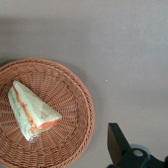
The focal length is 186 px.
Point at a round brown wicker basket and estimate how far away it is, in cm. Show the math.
Position in the image: (82, 93)
Edge pixels: (3, 65), (67, 165)
Span in the image = √((67 - 3)² + (165 - 65)²) = 119 px
True span ≈ 29.2 cm
Depth = focal length × true span / span in the image = 186 × 29.2 / 119 = 45.6 cm
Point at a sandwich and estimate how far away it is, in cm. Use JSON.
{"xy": [31, 111], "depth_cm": 38.9}
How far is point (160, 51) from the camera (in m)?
0.478
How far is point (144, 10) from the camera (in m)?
0.466
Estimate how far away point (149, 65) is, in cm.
48.2
